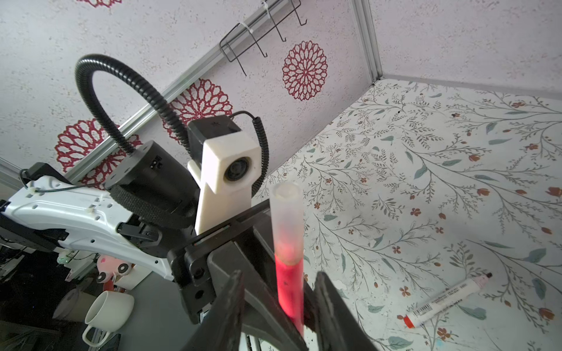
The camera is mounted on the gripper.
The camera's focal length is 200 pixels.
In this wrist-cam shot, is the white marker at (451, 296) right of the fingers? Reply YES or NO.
YES
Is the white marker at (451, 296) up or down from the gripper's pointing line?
Down
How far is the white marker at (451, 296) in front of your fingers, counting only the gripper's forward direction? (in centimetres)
Approximately 10.4 centimetres
